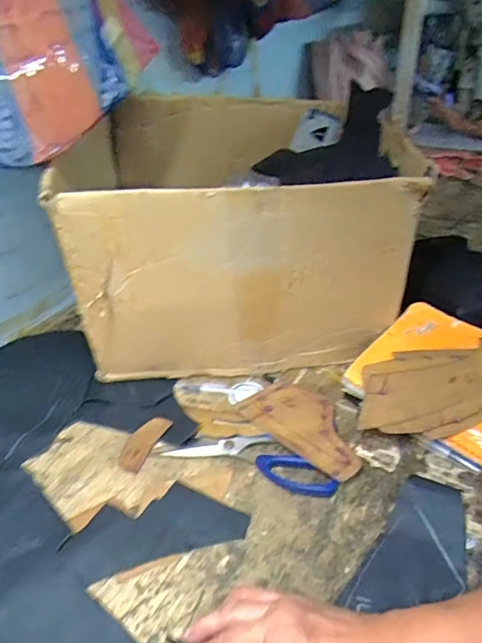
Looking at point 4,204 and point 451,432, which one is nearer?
point 451,432

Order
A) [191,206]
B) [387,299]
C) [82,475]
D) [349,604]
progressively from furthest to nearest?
1. [387,299]
2. [82,475]
3. [191,206]
4. [349,604]

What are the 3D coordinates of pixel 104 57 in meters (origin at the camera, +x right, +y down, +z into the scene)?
(-0.139, -0.267, 0.483)

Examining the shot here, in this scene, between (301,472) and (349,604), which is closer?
(349,604)

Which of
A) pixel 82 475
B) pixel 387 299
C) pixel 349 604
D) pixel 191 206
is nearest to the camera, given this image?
pixel 349 604

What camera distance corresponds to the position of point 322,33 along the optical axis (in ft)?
3.942

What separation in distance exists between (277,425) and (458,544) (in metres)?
0.187

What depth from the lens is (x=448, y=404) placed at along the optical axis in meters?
0.461

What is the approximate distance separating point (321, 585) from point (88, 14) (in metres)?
0.548

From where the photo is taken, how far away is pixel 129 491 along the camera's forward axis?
1.458 ft

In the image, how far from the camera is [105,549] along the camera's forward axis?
400 millimetres

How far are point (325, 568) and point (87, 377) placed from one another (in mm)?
335

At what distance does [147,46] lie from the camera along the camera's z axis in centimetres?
50.0

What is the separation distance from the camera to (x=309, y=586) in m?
0.364

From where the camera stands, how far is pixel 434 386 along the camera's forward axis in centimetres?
48.0

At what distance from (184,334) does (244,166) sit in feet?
1.203

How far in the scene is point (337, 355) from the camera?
569 mm

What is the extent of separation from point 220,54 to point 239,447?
0.691m

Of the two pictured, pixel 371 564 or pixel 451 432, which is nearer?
pixel 371 564

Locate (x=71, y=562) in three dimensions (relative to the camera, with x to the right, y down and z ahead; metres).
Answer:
(-0.138, 0.197, 0.389)

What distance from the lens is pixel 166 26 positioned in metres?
0.768

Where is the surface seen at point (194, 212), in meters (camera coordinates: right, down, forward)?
(-0.041, -0.097, 0.423)

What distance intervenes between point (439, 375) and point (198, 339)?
25.4cm
